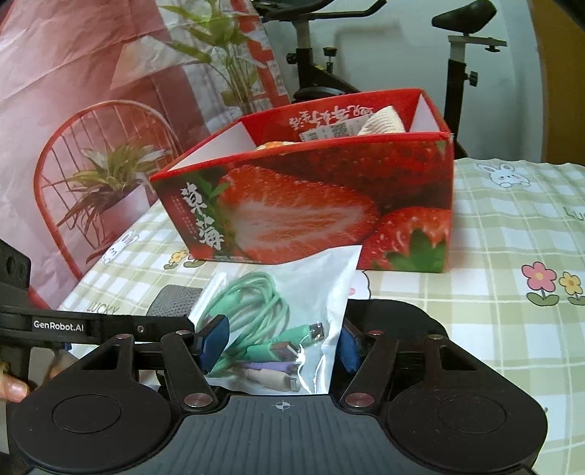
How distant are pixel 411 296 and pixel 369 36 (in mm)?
1219

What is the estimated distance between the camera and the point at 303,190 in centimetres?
22.2

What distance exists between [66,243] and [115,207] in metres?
0.153

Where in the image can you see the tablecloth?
(513, 237)

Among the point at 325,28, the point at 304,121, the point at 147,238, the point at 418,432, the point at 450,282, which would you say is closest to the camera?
the point at 418,432

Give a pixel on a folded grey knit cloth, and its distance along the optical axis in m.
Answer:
(171, 302), 0.256 m

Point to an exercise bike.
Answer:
[464,40]

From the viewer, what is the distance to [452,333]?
0.173 meters

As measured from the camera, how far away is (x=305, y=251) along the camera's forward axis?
0.267 meters

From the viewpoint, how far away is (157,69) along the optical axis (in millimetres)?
569

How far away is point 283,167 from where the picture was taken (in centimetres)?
21.5

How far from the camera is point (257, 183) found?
0.234 m

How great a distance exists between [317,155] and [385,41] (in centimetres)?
114.8

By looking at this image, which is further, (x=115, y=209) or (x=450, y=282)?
(x=115, y=209)

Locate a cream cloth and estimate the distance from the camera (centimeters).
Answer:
[382, 122], 22.3 centimeters

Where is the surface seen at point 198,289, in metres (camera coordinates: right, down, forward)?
(-0.097, 0.053, 0.268)

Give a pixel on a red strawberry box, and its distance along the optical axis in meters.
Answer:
(315, 204), 0.227 meters

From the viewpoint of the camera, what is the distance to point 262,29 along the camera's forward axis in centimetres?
79.4

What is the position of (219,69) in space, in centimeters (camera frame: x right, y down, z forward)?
(-21.9, -52.9, 71.6)

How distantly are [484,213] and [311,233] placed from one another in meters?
0.212

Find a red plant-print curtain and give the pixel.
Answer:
[91, 109]

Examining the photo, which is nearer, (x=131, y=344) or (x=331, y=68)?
(x=131, y=344)

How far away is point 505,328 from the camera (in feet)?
0.508
